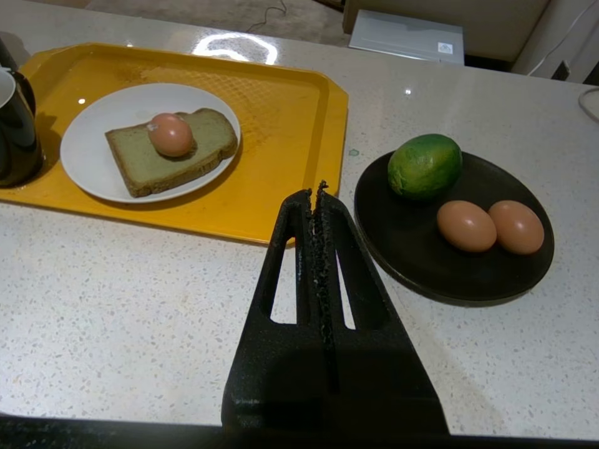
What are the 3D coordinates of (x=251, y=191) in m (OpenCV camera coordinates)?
(-0.054, -0.037, 0.443)

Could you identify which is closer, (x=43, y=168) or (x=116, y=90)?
(x=43, y=168)

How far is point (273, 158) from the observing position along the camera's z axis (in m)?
0.476

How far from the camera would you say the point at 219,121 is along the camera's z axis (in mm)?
465

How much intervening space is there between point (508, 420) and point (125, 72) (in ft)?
1.965

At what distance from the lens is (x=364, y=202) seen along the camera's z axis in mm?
429

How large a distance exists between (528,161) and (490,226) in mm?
180

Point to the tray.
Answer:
(271, 206)

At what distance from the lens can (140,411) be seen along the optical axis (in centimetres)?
30.3

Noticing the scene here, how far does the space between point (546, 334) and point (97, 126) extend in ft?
1.702

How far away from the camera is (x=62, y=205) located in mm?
398

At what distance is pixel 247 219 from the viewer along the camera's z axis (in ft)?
1.376

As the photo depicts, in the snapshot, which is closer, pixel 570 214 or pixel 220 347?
pixel 220 347

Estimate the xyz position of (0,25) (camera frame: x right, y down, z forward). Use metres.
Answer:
(-0.477, -0.317, 0.607)

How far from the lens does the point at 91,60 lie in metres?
0.564

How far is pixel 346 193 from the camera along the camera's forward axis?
17.90 inches

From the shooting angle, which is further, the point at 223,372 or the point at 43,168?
the point at 43,168

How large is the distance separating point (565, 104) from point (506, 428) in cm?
47.7
